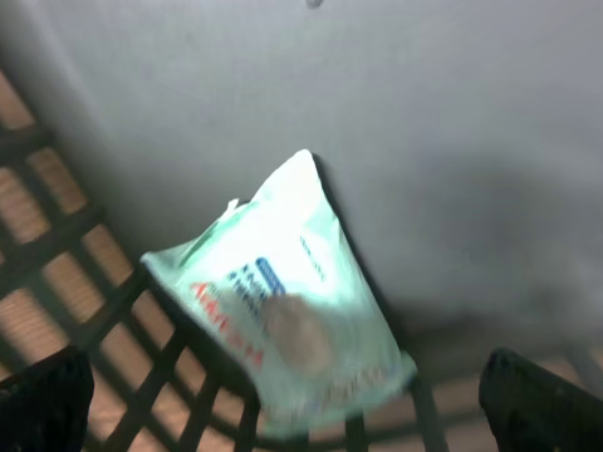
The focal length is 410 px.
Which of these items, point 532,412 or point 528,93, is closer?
point 532,412

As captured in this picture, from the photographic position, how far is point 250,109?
16.2cm

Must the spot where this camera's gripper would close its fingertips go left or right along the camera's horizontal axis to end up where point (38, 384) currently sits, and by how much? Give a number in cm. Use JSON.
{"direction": "left", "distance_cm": 4.5}

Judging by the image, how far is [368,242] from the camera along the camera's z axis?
0.183 metres

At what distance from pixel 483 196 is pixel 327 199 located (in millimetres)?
64

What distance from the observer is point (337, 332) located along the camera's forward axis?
0.188 metres

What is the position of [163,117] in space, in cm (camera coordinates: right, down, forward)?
(-5.7, -4.5, 16.5)

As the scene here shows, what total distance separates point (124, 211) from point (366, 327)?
0.122m

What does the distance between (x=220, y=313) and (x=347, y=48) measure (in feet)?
0.388

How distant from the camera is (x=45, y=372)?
7.8 centimetres

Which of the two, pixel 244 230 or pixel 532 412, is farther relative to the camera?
pixel 244 230

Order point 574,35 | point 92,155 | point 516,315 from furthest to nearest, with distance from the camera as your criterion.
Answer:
point 516,315 → point 92,155 → point 574,35

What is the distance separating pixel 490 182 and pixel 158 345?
0.159 meters

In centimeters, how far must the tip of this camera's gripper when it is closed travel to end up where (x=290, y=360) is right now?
10.0

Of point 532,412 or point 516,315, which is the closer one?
point 532,412

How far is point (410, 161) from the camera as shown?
0.547 feet

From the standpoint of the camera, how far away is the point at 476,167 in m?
0.166

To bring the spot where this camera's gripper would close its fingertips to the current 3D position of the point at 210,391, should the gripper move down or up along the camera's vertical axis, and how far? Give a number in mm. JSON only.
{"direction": "down", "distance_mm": 50}

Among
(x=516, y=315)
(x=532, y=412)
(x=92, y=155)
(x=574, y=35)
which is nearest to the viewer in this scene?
(x=532, y=412)

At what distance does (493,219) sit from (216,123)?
0.122 metres

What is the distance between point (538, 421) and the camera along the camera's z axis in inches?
3.01

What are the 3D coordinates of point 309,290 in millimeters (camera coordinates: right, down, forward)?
(3, 28, 178)

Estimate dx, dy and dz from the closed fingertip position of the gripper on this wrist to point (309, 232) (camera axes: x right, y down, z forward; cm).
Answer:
(0.9, -3.1, 7.4)

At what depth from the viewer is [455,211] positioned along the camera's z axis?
175mm

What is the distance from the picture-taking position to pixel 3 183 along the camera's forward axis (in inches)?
5.55

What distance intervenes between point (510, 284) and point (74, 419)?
17.7 centimetres

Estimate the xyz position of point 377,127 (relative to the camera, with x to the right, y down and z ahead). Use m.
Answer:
(0.030, -0.039, 0.162)
